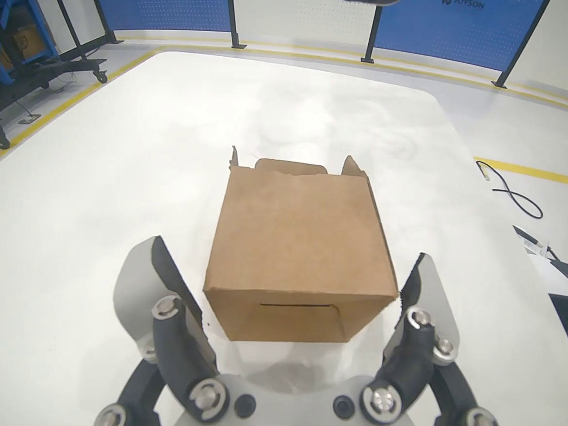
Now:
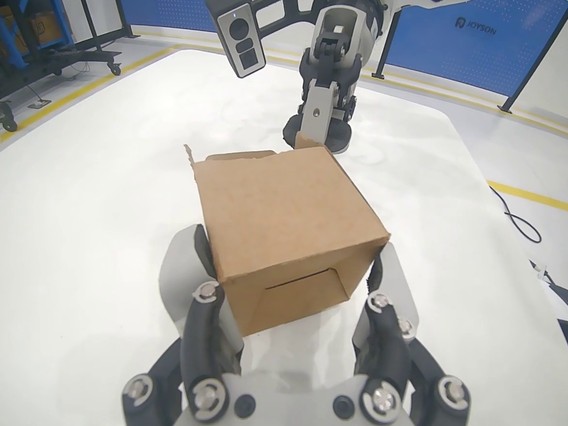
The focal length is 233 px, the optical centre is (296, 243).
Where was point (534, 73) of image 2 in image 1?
[526, 46]
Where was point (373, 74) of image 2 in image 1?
[362, 59]
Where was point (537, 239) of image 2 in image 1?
[539, 215]
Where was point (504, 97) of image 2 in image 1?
[498, 72]
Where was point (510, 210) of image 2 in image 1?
[509, 188]
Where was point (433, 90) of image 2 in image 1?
[425, 71]
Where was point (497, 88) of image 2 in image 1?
[490, 63]
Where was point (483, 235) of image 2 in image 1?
[471, 217]
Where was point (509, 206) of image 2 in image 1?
[508, 183]
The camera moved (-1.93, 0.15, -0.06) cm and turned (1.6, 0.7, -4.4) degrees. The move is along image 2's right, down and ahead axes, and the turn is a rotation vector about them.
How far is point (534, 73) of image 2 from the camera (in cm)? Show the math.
Same point in image 1: (526, 46)
Lens distortion: too large to triangulate
Depth by eye ≈ 211.1 cm
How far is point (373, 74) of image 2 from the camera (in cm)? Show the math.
Same point in image 1: (362, 59)
Lens distortion: too large to triangulate
Depth by eye ≈ 243.8 cm
